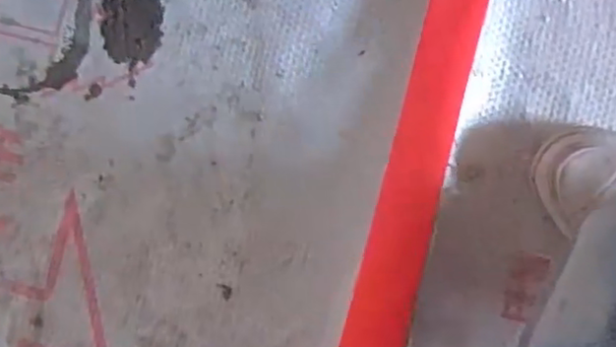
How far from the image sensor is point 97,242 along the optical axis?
49.3 centimetres

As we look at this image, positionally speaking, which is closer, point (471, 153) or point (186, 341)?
point (471, 153)

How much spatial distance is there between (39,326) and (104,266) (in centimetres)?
7.1

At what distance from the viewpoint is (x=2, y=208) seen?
1.652ft

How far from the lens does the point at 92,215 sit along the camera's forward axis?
1.611 ft

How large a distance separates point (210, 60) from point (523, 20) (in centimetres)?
22.7

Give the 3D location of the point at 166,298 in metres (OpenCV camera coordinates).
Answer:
(-0.106, 0.092, 0.488)

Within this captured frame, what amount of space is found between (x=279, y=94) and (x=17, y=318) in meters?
0.267

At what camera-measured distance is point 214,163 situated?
477mm

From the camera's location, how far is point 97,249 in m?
0.493

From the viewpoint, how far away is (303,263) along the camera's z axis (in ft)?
1.549

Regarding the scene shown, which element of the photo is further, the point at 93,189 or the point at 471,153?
the point at 93,189

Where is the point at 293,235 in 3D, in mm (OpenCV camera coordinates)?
(-11, 44, 473)

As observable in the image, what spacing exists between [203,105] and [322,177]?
0.341 feet

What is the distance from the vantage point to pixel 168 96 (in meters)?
0.478

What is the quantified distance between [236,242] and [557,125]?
243 millimetres

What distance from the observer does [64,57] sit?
0.483 meters

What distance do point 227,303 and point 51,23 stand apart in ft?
0.827

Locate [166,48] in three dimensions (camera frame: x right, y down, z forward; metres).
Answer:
(-0.107, -0.095, 0.478)

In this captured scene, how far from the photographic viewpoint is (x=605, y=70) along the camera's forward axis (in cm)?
43.9
